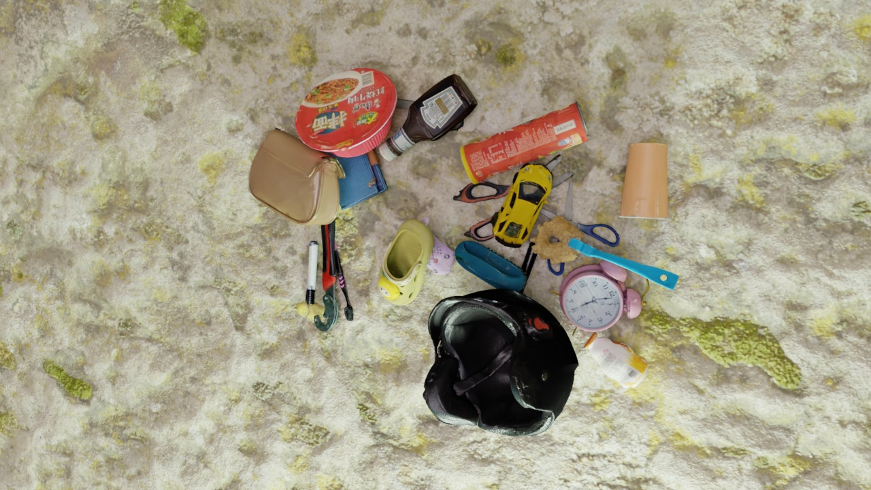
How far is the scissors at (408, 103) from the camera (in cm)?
114.7
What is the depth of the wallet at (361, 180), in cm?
118.7
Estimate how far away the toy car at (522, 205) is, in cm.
108.4
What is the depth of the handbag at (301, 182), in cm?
118.2
